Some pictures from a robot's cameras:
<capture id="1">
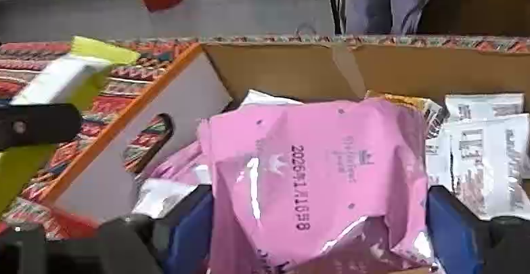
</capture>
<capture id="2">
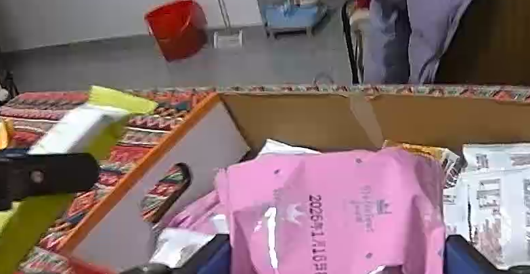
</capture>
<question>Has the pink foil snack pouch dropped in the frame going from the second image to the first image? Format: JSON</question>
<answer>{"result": "no"}</answer>
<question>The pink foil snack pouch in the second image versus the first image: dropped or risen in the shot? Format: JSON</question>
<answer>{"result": "dropped"}</answer>
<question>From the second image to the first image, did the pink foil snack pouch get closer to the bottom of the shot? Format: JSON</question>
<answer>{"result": "no"}</answer>
